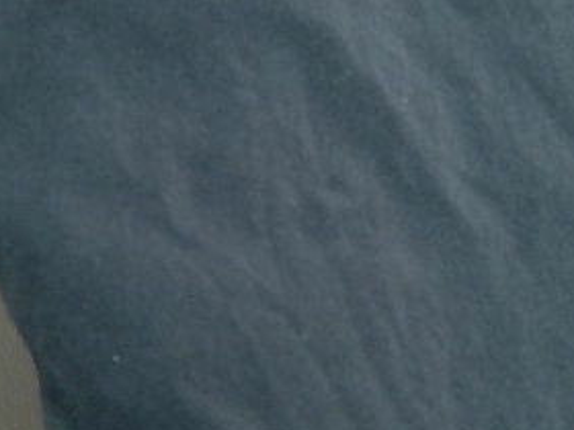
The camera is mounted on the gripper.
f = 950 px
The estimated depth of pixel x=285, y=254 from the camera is 0.184 m.
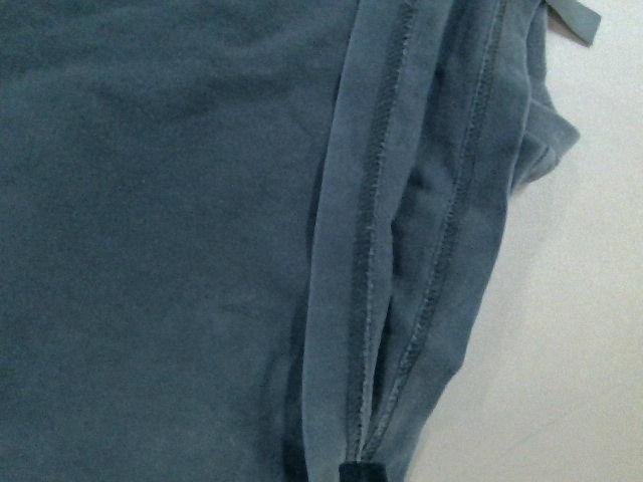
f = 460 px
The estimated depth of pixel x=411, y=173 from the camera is 0.175 m.
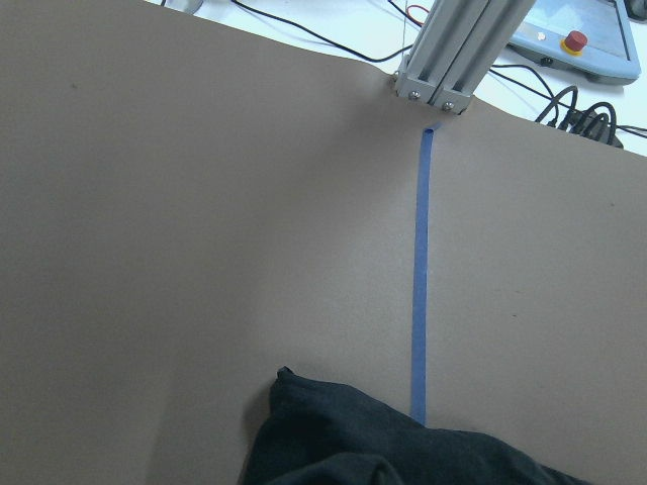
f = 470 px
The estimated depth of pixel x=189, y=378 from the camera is 0.267 m.
